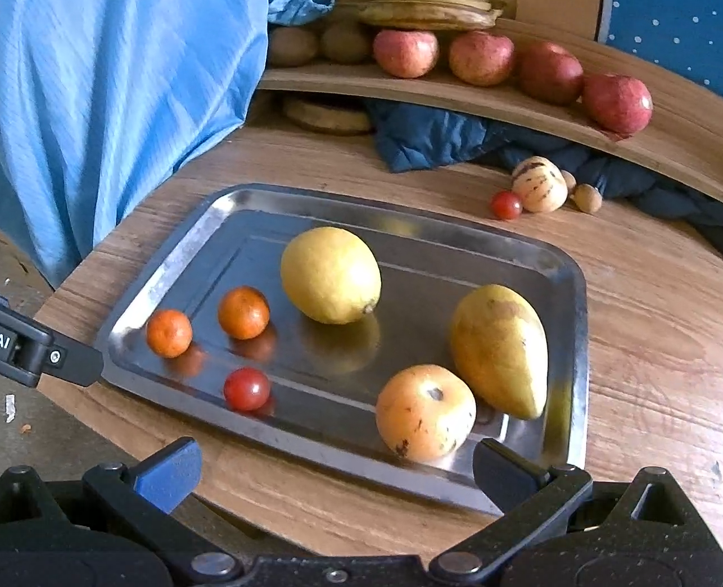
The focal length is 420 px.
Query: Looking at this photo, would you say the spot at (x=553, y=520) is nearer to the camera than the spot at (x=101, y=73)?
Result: yes
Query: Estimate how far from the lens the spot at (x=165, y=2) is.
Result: 31.1 centimeters
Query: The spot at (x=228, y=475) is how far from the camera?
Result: 19.8 centimeters
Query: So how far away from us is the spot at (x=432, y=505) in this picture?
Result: 18.8 centimeters
